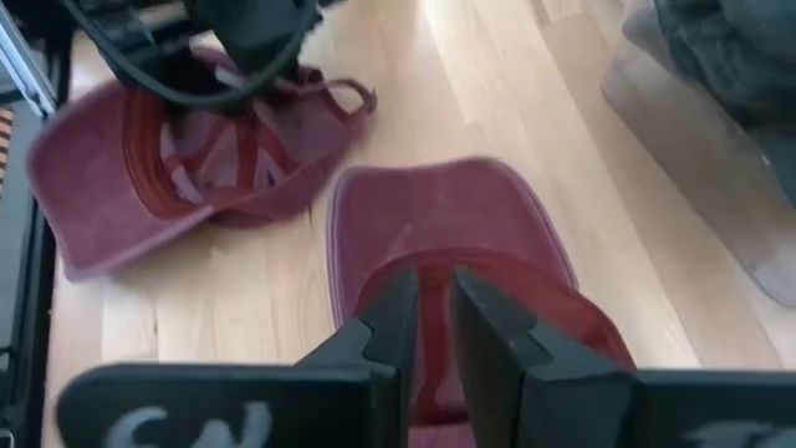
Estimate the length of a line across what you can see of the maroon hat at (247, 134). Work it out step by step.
Actual size ≈ 30.0 cm
Opposite edges: (38, 198), (373, 96)
Size in pixels = sqrt((373 - 38)^2 + (198 - 96)^2) = 350 px
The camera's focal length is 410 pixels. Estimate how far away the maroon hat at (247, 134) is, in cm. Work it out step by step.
Distance = focal length * actual size / size in pixels = 410 * 30.0 / 350 = 35.1 cm
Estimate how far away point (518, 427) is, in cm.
6.2
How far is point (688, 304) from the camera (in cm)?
28.3
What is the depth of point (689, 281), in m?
0.288
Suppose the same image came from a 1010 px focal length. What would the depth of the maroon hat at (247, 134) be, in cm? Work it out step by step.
Distance = focal length * actual size / size in pixels = 1010 * 30.0 / 350 = 86.6 cm
